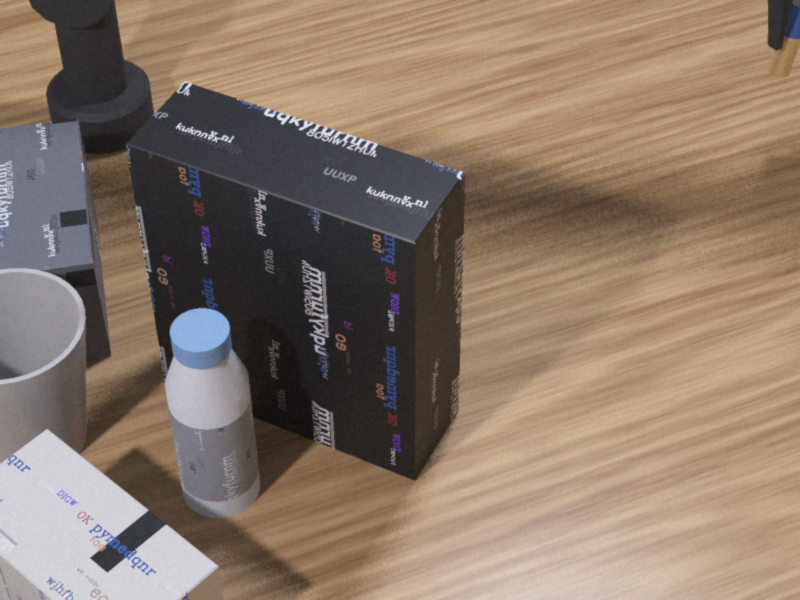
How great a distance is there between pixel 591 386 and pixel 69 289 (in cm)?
30.9

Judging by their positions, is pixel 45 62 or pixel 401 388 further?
pixel 45 62

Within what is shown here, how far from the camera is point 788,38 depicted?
1047 millimetres

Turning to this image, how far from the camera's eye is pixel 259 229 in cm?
84.1

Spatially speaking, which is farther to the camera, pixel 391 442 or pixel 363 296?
pixel 391 442

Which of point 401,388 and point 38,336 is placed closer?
point 401,388

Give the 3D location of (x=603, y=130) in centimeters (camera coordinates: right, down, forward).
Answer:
(14.0, -11.7, 113.8)

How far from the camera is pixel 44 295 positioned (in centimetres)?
91.8

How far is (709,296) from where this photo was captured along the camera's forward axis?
40.44 inches

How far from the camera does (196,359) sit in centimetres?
82.7

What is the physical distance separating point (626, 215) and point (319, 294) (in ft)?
0.979

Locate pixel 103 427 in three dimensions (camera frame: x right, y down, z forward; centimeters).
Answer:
(-17.2, 7.4, 95.7)

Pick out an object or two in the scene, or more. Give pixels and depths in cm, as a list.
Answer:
- bottle (211, 416): 84.9 cm

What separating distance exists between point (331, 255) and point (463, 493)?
17.5cm

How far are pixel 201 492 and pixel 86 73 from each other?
0.333 meters

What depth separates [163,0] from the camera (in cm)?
124.5

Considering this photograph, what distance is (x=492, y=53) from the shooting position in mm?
1198

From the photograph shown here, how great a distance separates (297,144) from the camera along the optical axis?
0.844 meters
